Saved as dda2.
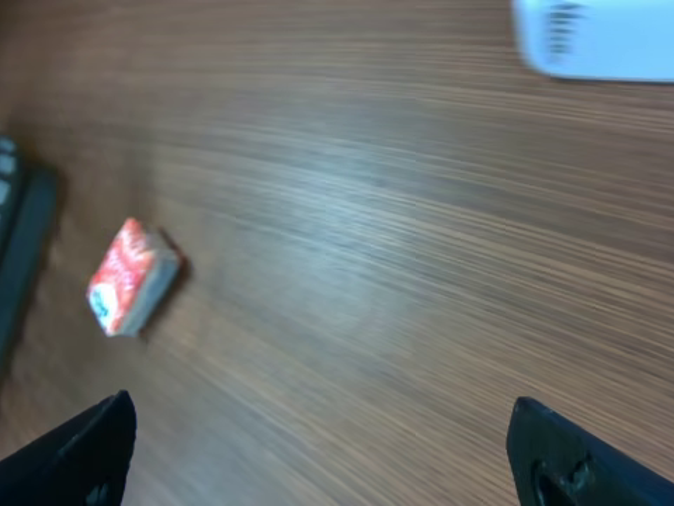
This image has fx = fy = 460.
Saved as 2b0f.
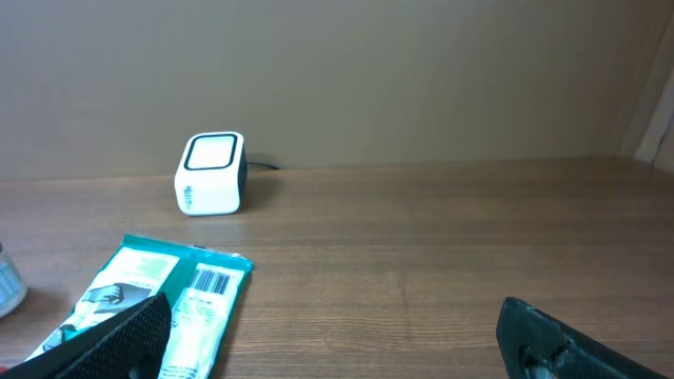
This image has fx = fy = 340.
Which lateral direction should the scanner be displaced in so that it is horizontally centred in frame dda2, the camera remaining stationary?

Left.

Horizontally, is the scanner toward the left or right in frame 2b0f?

Left.

